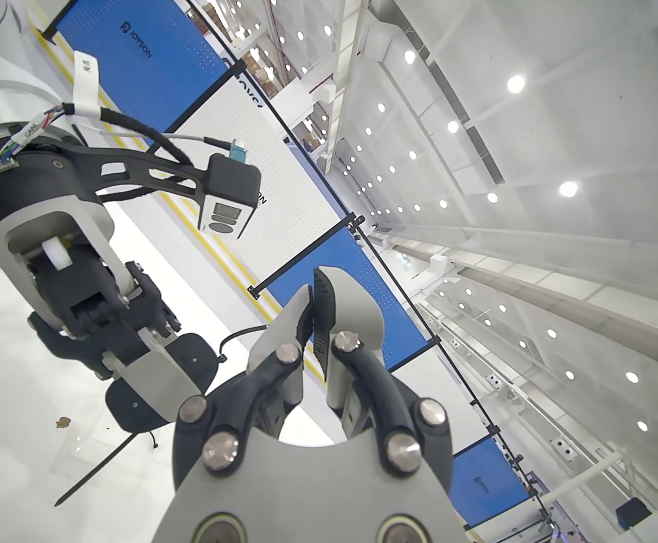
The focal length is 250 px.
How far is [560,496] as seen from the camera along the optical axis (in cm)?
349.7

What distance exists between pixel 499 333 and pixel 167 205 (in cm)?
720.5

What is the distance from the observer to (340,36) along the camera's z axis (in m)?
4.030

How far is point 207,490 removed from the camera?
2.02 inches

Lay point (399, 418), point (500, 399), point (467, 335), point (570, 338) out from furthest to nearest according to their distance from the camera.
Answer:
point (467, 335) > point (500, 399) > point (570, 338) > point (399, 418)

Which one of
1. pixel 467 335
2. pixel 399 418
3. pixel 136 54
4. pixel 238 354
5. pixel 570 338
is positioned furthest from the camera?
pixel 467 335

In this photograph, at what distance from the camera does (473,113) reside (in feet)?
13.366

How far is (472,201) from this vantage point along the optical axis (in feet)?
17.023

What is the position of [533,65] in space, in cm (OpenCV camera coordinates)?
(277.2, -253.2, 288.3)

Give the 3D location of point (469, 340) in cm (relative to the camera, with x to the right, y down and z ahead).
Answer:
(375.0, 194.4, 607.4)

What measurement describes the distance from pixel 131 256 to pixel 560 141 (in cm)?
475.8

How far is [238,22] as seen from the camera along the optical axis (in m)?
5.038

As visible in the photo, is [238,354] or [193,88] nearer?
[238,354]

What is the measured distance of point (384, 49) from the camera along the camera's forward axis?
4.356 m

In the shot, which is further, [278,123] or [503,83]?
[503,83]

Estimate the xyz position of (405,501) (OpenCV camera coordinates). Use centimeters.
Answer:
(1.9, 5.1, 5.0)

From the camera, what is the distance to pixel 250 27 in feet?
16.892

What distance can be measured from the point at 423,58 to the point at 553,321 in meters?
5.268

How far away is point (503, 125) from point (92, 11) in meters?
4.945

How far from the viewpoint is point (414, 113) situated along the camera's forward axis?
16.301 feet

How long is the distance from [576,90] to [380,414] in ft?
14.583

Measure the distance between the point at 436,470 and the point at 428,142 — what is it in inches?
236.74

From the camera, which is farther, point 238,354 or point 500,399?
point 500,399
